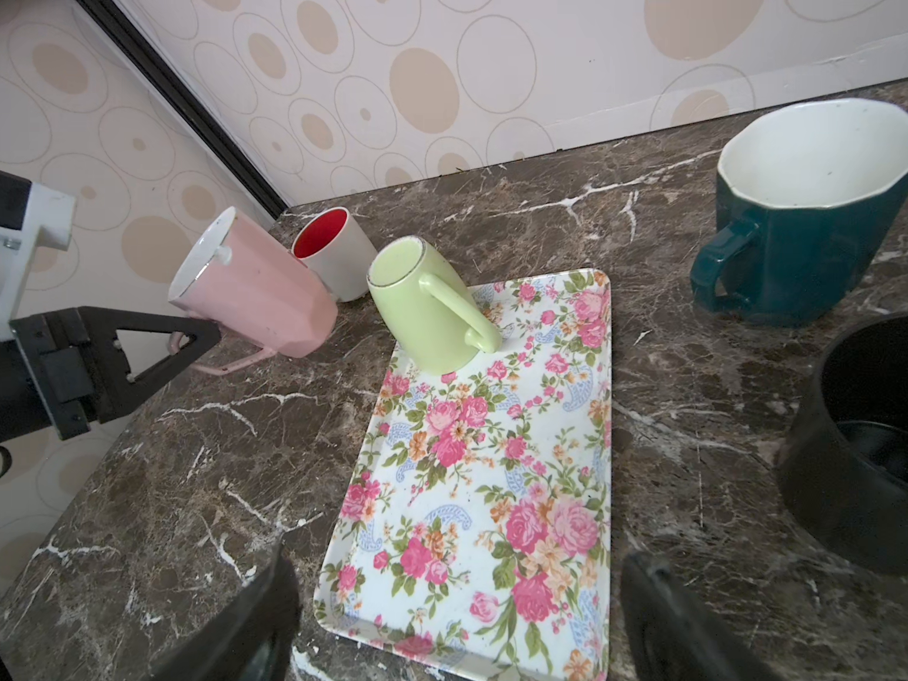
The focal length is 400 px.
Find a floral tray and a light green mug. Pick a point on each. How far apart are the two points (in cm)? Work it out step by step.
Floral tray: at (465, 577), depth ≈ 27.4 cm
Light green mug: at (433, 317), depth ≈ 33.1 cm
Offset in the image plane ≈ 17.4 cm
Depth offset = 33.1 - 27.4 = 5.7 cm
Distance = √(offset in the image plane² + depth offset²) = √(17.4² + 5.7²) = 18.3 cm
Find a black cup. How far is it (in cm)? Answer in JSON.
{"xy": [904, 452], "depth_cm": 21.0}
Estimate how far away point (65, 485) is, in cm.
59.3
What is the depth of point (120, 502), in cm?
50.0
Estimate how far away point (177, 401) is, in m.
0.57
